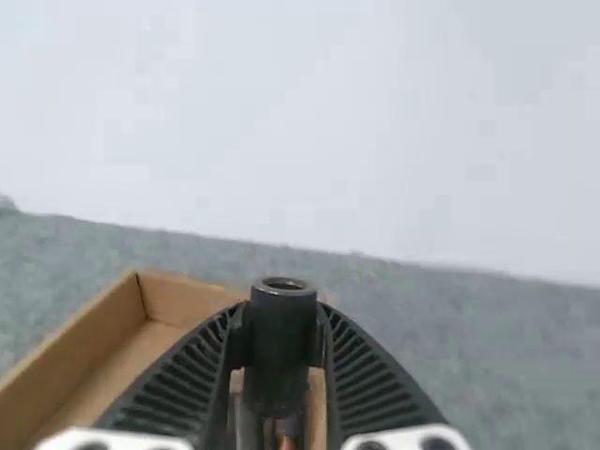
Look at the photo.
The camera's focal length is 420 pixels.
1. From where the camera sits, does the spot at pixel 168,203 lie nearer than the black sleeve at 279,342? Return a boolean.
false
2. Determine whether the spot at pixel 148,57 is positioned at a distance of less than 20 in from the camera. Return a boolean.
true
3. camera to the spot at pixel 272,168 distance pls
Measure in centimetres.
I'd estimate 36.5 cm.
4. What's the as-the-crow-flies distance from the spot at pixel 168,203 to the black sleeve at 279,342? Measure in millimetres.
316 mm
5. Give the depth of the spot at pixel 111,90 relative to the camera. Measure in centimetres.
About 35.6 cm from the camera.
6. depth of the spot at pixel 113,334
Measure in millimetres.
It's 273 mm away.
